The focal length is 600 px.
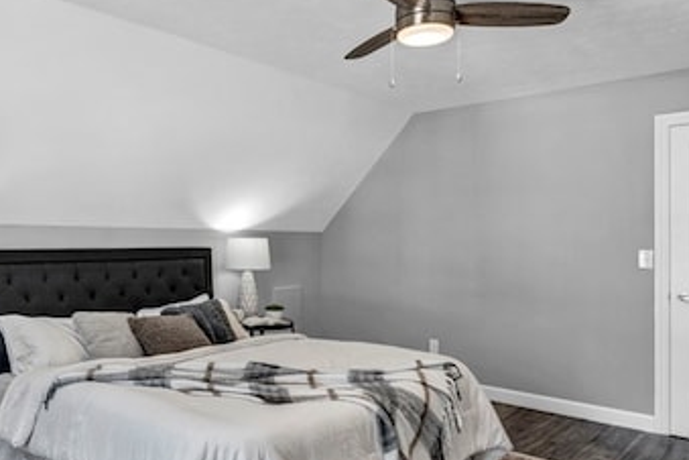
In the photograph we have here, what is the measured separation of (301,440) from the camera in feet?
6.96

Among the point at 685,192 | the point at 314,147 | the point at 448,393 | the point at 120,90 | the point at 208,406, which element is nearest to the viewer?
the point at 208,406

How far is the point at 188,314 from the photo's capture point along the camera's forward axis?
3755mm

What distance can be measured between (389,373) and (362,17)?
6.07 ft

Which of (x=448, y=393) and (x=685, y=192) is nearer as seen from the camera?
(x=448, y=393)

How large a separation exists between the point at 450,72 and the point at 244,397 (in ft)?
9.25

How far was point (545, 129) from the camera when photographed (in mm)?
4927

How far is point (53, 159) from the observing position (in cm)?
356

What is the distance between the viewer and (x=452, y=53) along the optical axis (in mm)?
3991

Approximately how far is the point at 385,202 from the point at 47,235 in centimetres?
307

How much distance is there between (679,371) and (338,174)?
119 inches

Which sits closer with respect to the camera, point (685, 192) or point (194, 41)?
point (194, 41)

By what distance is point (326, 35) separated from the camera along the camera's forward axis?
3585mm

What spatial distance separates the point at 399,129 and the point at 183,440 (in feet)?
13.5

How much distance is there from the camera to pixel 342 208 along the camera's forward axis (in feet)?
20.1

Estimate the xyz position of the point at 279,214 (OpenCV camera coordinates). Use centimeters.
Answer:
(-63, -13, 557)

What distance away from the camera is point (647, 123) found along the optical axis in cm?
454

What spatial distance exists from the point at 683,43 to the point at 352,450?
315cm

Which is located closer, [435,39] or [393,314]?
[435,39]

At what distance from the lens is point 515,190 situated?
5.06 metres

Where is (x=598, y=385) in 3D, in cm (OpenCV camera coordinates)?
(182, 115, 466)

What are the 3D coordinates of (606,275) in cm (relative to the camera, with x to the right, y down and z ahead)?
(185, 35, 466)

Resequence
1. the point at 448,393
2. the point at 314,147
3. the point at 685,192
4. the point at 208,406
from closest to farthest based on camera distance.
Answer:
1. the point at 208,406
2. the point at 448,393
3. the point at 685,192
4. the point at 314,147
